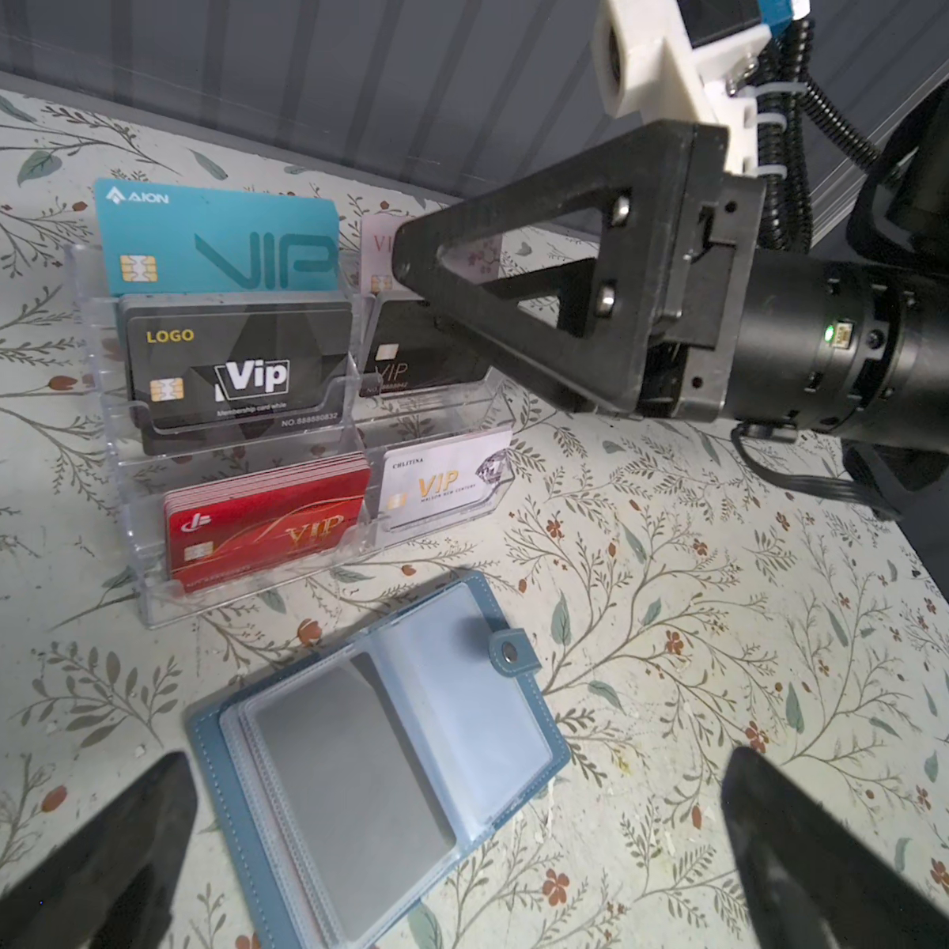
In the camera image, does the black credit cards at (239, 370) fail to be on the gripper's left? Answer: No.
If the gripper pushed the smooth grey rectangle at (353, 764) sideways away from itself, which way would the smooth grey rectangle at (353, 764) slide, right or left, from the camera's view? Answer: Left.
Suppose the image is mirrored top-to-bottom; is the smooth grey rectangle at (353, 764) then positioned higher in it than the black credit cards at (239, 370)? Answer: Yes.
